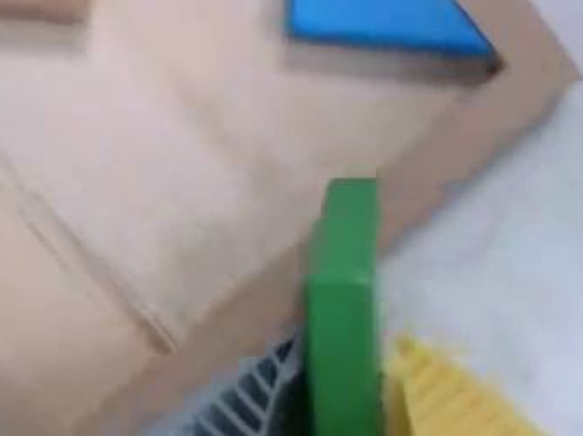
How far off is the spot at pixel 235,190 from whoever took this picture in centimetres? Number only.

14.3

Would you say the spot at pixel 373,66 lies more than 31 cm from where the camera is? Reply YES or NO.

NO

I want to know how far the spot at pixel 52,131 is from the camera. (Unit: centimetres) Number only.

14.3

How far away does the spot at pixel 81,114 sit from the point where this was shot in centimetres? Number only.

14.2

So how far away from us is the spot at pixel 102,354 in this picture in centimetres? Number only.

14.5

